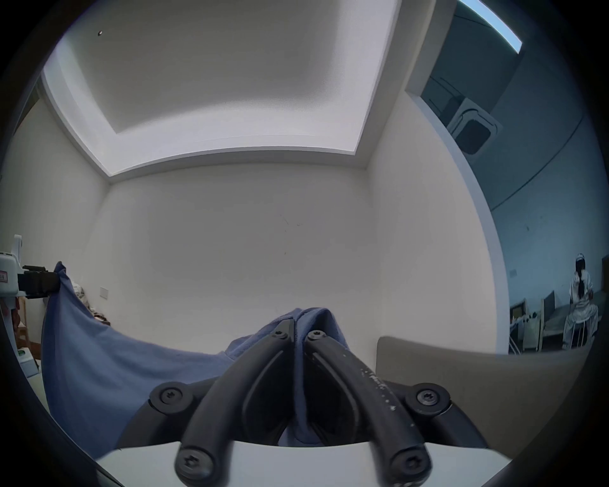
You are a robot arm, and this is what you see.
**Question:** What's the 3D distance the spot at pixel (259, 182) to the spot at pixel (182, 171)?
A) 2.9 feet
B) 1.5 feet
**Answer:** A) 2.9 feet

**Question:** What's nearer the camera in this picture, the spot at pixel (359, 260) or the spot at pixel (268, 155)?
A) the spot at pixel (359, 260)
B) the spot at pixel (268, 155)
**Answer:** A) the spot at pixel (359, 260)

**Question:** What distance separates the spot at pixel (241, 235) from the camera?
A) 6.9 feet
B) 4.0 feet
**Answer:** B) 4.0 feet

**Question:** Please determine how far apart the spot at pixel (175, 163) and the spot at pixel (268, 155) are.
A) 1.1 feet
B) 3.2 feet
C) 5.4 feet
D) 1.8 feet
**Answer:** B) 3.2 feet

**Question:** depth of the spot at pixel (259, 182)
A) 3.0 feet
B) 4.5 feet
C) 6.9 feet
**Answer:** B) 4.5 feet

